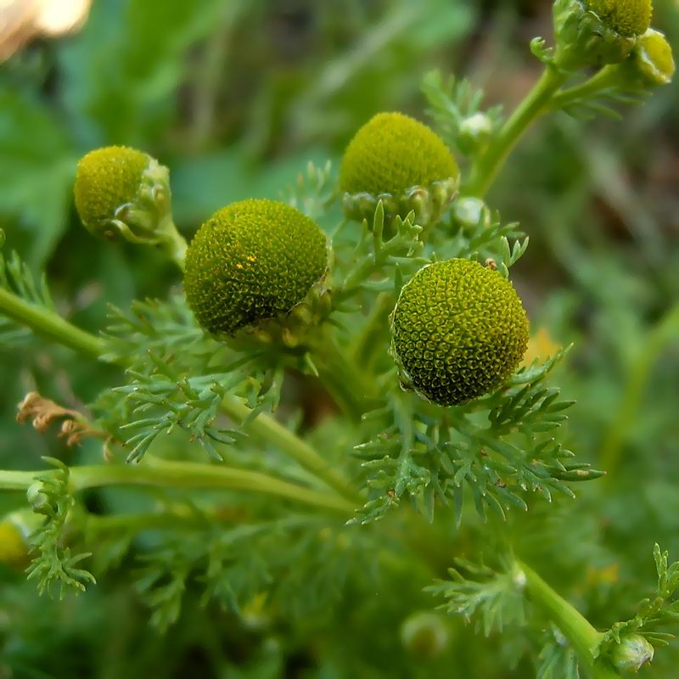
Question: When you look at this picture and think about how far things are from the camera, which would you say is nearer, the flower head disc florets at column 457, row 332 or the small unopened bud at column 425, row 634?
Answer: the flower head disc florets

Question: Depth reading at the branching stem at column 513, row 132 in mm?
Answer: 72 mm

Question: Estimate how far from the lens the green stem at column 289, row 445 is. Report lengths in mm.
Answer: 76 mm

Question: Estimate how far from the lens the fern-like foliage at column 52, row 534 is. Report lengths in mm.
Answer: 66 mm

Question: how far away is the surface at column 483, row 471 from the camera in this shot
Report lengths in mm.
Answer: 66 mm

